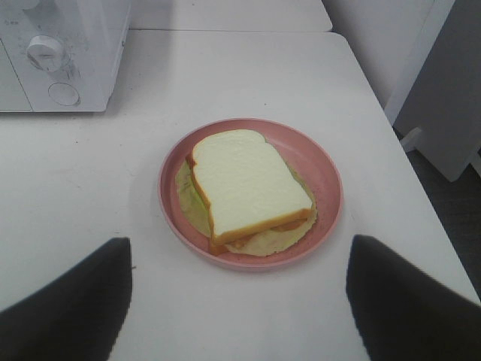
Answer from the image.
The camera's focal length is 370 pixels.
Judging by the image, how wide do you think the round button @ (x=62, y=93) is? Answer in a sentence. I'd say 36 mm.
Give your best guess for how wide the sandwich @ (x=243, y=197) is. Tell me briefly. About 120 mm.
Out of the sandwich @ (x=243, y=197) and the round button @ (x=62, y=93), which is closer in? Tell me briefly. The sandwich, by the look of it.
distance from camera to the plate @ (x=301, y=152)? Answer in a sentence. That's 474 mm.
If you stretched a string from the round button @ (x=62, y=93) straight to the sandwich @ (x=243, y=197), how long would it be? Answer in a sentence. The distance is about 277 mm.
